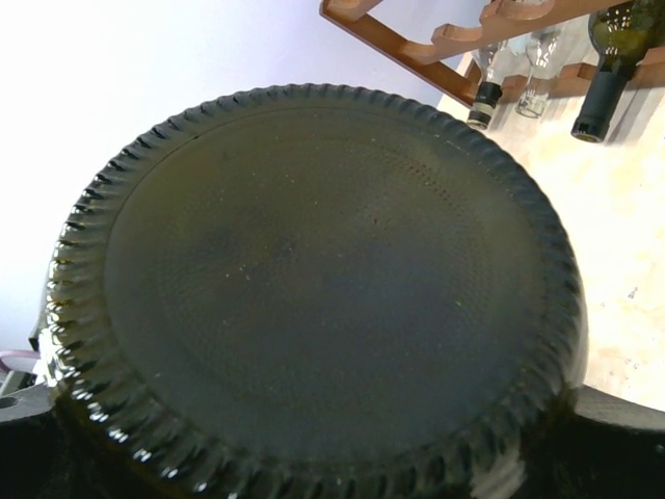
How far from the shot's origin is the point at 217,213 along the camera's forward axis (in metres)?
0.087

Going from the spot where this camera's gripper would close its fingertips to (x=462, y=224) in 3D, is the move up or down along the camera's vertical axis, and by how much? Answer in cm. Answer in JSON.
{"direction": "up", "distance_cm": 2.7}

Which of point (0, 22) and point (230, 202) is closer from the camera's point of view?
point (230, 202)

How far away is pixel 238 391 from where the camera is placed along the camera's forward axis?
0.230 feet

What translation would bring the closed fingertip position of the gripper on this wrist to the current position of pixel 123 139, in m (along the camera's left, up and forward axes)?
(0.338, 0.201, 0.583)

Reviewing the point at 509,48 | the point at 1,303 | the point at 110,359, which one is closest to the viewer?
the point at 110,359

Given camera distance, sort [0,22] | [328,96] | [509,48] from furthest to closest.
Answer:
[0,22]
[509,48]
[328,96]

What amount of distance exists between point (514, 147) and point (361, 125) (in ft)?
1.688

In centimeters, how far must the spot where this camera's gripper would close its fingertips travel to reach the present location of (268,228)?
6.7

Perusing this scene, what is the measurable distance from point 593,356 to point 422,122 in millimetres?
344

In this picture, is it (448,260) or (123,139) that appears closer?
(448,260)

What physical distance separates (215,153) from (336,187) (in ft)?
0.086

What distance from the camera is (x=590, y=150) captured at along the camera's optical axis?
44.7 cm

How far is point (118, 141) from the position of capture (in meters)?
0.732

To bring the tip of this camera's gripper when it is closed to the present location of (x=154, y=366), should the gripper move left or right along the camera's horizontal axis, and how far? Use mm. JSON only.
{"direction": "left", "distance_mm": 24}

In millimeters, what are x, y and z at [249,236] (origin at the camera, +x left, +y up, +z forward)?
(16, 2, 86)

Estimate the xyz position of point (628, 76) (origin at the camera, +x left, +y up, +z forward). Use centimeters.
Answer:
(-26.7, 15.7, 40.5)

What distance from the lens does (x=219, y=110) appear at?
0.099m

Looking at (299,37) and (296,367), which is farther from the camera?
(299,37)

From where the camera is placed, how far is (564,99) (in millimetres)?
502

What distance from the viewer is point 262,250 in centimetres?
8.5

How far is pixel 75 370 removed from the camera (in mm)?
69

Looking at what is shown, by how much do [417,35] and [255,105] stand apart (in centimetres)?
79.4

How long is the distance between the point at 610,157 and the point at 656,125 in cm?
4.3

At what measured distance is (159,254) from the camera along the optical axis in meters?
0.081

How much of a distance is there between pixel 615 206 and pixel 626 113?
0.099m

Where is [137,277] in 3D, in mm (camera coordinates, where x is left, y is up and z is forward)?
(34, -5, 78)
